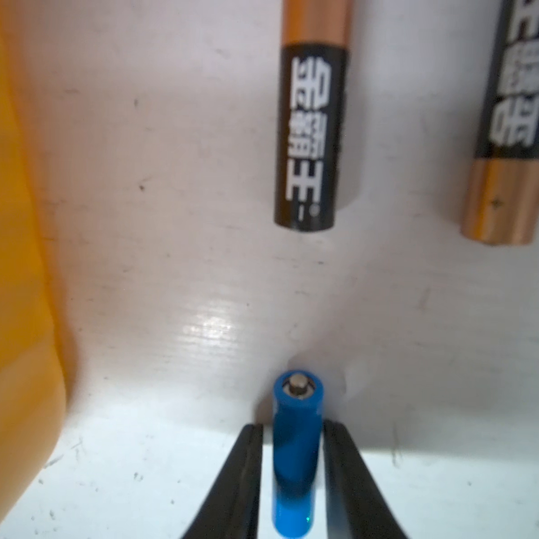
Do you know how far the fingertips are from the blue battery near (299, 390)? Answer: around 25 millimetres
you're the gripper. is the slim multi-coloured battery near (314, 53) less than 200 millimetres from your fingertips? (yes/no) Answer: yes
